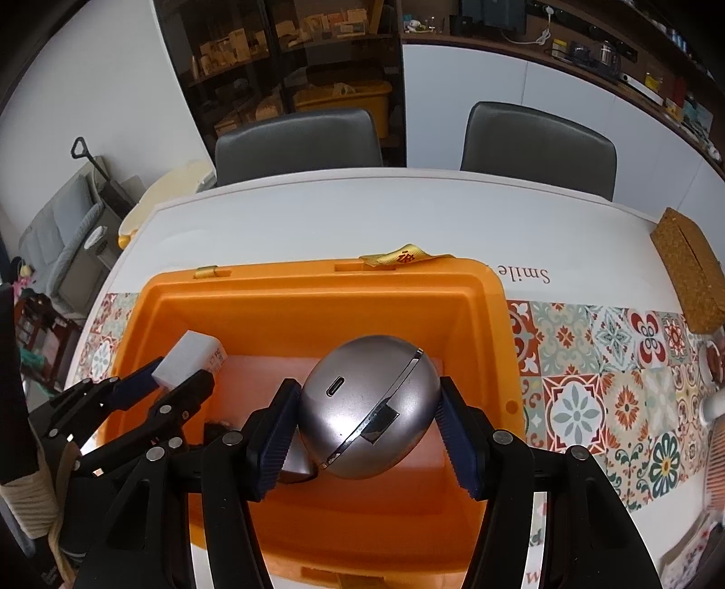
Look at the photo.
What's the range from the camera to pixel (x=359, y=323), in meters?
Approximately 0.218m.
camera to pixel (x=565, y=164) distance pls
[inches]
Approximately 16.4in.
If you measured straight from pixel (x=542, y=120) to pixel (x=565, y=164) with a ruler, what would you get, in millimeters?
Approximately 107mm.
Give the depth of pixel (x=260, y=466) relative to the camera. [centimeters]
Approximately 6.8cm.
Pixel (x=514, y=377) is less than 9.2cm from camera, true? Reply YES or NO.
NO.
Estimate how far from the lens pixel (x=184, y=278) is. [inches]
Approximately 7.7in.
